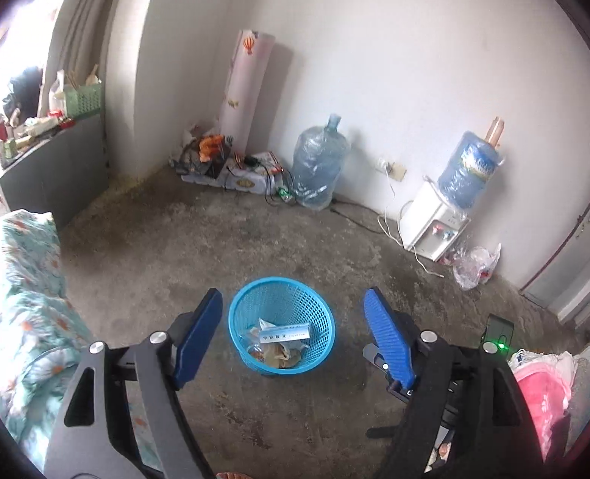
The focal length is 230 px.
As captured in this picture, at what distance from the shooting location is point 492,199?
41.59 inches

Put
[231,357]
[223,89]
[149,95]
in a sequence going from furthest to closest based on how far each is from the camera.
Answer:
[223,89] → [149,95] → [231,357]

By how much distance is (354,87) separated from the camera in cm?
100.8

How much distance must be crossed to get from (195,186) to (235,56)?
27.73 inches

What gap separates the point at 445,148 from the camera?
3.437ft

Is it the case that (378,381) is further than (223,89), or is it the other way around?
(223,89)

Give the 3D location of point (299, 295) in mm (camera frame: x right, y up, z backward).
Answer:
(13, -151, -614)

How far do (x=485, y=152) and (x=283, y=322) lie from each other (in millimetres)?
1157

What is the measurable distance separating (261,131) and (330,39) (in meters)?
0.697

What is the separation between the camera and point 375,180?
130.6 cm

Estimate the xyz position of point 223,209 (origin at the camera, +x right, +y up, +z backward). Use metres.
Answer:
(-0.332, 0.140, -1.043)

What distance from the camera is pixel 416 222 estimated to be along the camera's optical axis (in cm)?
119.3

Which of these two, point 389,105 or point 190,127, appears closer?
point 389,105

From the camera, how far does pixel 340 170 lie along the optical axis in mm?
1162

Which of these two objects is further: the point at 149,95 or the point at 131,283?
the point at 149,95

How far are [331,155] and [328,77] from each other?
45.0 centimetres

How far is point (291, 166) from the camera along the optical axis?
135.3 centimetres

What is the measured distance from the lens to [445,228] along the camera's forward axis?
108.3cm

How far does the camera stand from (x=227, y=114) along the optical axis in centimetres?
104.6

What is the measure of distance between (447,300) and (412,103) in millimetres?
1077

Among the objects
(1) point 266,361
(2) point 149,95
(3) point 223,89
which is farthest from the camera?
(3) point 223,89

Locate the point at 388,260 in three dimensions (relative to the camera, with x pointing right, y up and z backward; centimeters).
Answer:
(48.1, -11.1, -112.7)

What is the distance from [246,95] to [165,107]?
436 mm
